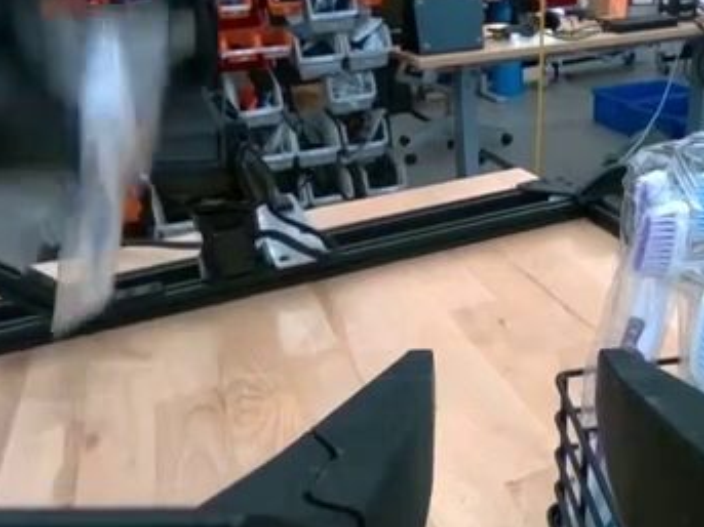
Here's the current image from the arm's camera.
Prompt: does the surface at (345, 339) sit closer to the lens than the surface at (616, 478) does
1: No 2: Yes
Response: 1

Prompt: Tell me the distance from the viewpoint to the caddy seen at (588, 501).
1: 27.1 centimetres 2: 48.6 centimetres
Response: 1

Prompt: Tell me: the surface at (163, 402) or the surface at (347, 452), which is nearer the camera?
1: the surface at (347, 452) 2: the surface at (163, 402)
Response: 1

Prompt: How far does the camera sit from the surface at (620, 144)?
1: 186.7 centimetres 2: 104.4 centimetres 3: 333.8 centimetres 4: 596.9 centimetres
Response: 3

